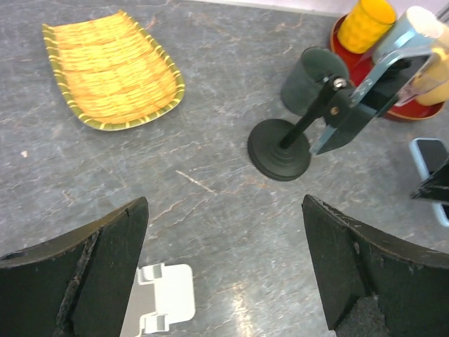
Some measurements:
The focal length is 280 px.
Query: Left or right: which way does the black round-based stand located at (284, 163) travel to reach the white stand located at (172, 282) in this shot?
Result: Left
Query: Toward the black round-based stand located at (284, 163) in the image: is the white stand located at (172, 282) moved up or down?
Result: Up
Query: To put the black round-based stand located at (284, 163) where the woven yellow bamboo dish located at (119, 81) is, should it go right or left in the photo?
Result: Left
